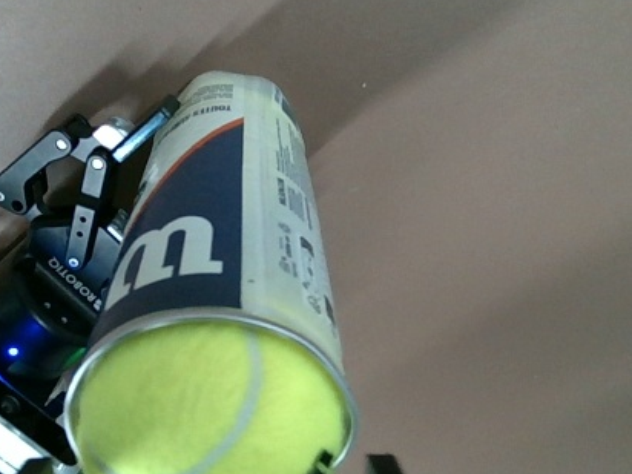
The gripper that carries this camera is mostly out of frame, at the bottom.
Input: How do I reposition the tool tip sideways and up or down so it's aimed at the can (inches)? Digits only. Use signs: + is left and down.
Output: (-0.1, -3.1)
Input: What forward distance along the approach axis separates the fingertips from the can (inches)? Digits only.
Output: 1.8
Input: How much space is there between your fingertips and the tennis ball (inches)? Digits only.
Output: 1.0
